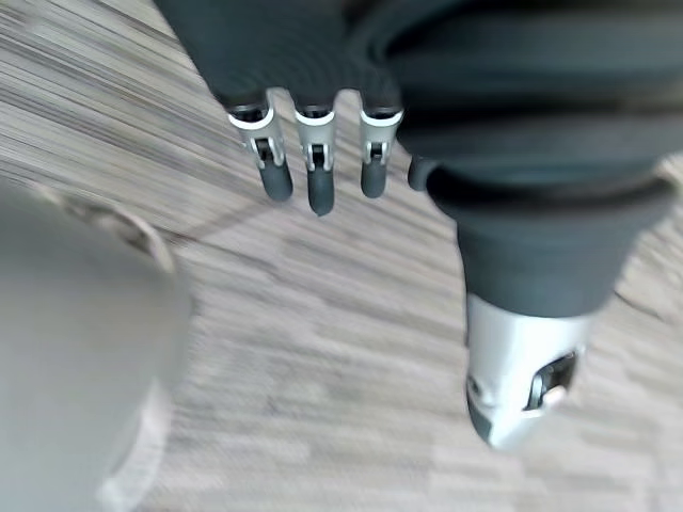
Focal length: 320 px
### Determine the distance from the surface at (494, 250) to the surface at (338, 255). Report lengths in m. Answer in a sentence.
The 3D distance between the surface at (494, 250) and the surface at (338, 255) comes to 0.568 meters.

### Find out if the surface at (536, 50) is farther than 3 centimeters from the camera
yes

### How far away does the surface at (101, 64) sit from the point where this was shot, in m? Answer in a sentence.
The surface at (101, 64) appears at a camera distance of 0.497 meters.

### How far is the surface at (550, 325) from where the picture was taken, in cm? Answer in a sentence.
The z-distance from the camera to the surface at (550, 325) is 14.9 centimeters.

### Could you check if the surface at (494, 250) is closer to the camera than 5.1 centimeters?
no

